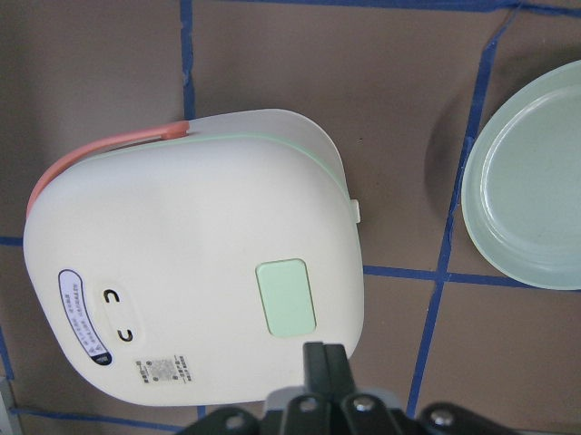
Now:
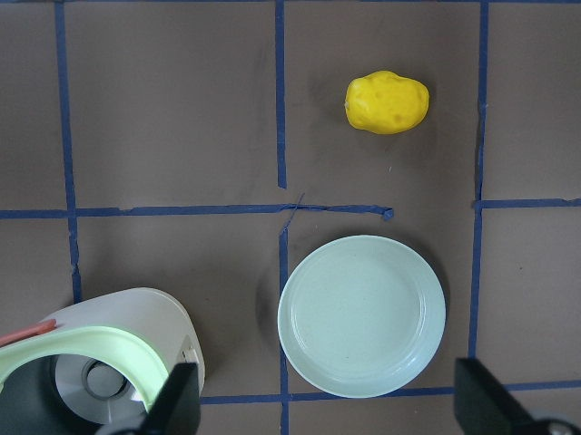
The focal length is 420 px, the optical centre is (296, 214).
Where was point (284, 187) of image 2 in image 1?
out of view
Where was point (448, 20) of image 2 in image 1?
out of view
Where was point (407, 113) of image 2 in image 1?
out of view
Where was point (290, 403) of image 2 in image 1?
[446, 284]
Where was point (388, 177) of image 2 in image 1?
out of view
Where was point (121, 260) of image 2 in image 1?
[250, 71]
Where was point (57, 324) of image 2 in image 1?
[189, 131]
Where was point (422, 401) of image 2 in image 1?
out of view
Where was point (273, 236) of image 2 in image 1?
[474, 50]
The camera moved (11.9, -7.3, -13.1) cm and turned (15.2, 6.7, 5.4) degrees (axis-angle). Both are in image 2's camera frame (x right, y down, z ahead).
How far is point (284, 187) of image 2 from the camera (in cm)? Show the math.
Same point in image 1: out of view, so can't triangulate
Estimated depth ≈ 49.6 cm
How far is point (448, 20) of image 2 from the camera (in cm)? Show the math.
Same point in image 1: out of view, so can't triangulate
Estimated depth ≈ 48.1 cm
